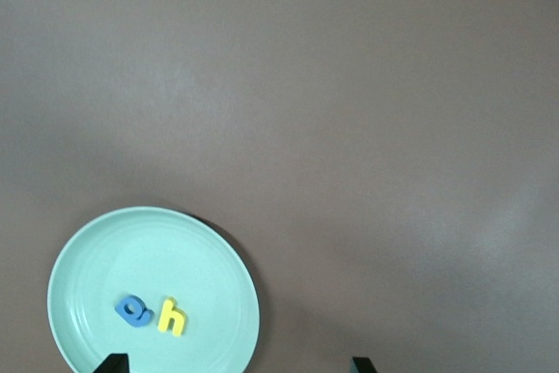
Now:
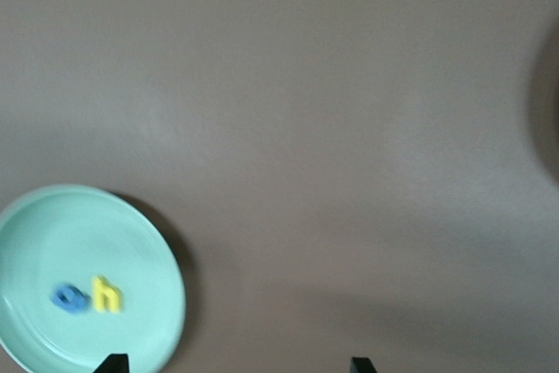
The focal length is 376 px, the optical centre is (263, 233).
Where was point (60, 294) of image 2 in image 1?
[124, 304]
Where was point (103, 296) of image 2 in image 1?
[169, 316]
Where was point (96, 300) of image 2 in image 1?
[160, 318]
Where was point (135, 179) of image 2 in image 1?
[229, 212]
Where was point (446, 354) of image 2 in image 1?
out of view
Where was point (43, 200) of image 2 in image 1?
[135, 216]
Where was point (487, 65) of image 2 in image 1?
out of view
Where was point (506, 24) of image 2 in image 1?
out of view
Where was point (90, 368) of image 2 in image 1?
out of view
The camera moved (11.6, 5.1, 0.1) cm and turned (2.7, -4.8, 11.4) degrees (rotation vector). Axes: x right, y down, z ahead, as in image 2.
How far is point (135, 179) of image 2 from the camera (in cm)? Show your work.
Match in image 1: (229, 212)
Lens distortion: small
Corrected for the turn = (229, 212) rotated by (-2.7, 4.8, -11.4) degrees = (259, 234)
Parallax in x = 259 − 135 = 124 px
Pixels from centre = 259 − 263 = -4 px
Depth = (focal length × move right − pixels from centre × move ahead) ÷ parallax = (376 × 11.6 − (-4) × 0.1) ÷ 124 = (4361.6 − (-0.4)) ÷ 124 = 4362 ÷ 124 = 35.2 cm
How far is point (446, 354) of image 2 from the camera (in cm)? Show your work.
Match in image 1: out of view, so can't triangulate
Estimated depth ≈ 34.9 cm
